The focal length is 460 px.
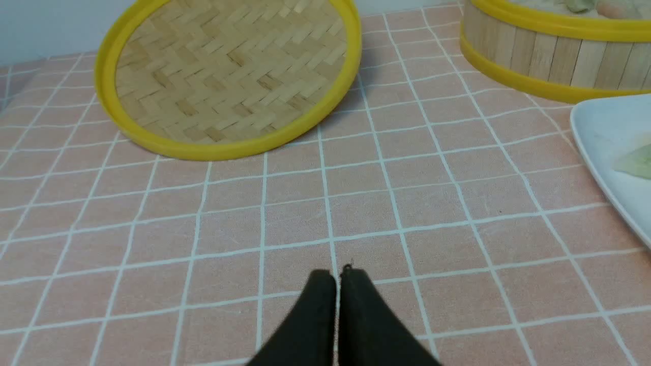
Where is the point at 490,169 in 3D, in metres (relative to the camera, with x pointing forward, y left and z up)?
(0.346, -0.123, 0.015)

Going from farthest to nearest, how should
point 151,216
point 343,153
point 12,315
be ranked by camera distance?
point 343,153
point 151,216
point 12,315

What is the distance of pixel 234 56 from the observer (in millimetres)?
465

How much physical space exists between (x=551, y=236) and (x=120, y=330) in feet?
0.889

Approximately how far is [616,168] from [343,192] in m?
0.191

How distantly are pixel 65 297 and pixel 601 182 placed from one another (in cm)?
35.2

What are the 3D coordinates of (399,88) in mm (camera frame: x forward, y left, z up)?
(447, -70, 98)

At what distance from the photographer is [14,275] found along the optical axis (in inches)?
12.33

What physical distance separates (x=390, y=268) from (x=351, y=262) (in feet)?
0.081

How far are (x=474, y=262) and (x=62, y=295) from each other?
263mm

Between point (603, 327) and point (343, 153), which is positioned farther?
point (343, 153)

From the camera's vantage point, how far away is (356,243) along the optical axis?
1.001 feet

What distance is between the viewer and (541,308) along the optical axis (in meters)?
0.257

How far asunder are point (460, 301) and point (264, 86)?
0.278 meters

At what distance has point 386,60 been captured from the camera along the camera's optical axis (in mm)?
492

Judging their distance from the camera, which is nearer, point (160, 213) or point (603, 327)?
point (603, 327)

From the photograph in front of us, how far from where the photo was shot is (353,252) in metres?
0.300

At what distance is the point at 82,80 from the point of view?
0.528 meters

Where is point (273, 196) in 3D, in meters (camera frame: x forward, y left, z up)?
(0.348, 0.041, -0.006)

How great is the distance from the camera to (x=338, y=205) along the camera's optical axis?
1.095 feet

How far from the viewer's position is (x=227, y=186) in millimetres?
362

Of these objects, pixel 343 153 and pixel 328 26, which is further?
pixel 328 26

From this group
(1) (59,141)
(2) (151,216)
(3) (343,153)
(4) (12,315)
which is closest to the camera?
(4) (12,315)
